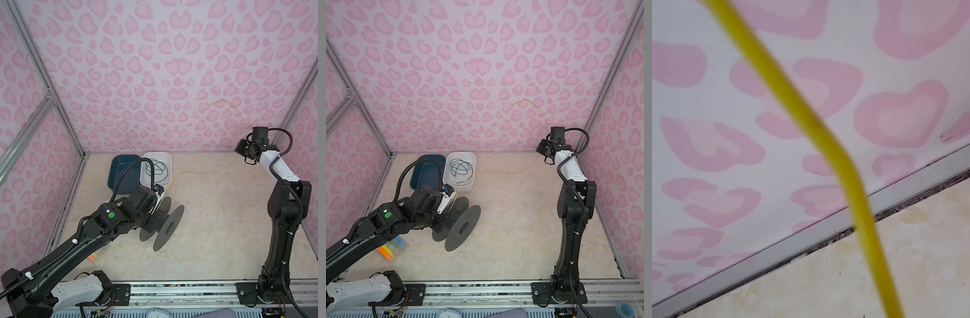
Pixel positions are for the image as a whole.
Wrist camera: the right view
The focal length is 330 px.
> Which object, the spot at (739, 210) or the spot at (670, 47), has more distance to the camera?
[1] the spot at (670, 47)
[2] the spot at (739, 210)
2
> Which one is more distant from the lens: the spot at (700, 170) or the spot at (807, 217)?
[1] the spot at (807, 217)
[2] the spot at (700, 170)
1
> what depth is the spot at (697, 140) at
[1] 0.147 meters
[2] 0.259 meters
2
> Checking: how far is the spot at (700, 170) from the spot at (697, 140)?
[1] 0.051 meters
[2] 0.022 meters
[3] 0.078 meters
[4] 0.033 meters
4
> How far is it from the spot at (754, 80) over to the spot at (739, 210)?
[1] 0.148 meters
[2] 0.476 meters
[3] 0.266 meters
1
> The spot at (917, 246) is how far from the spot at (807, 217)?
[1] 0.079 meters
[2] 0.228 meters
[3] 0.135 meters
3
> How much more depth does the spot at (917, 246) have than the spot at (754, 80)?
[1] 0.073 meters
[2] 0.040 meters
2
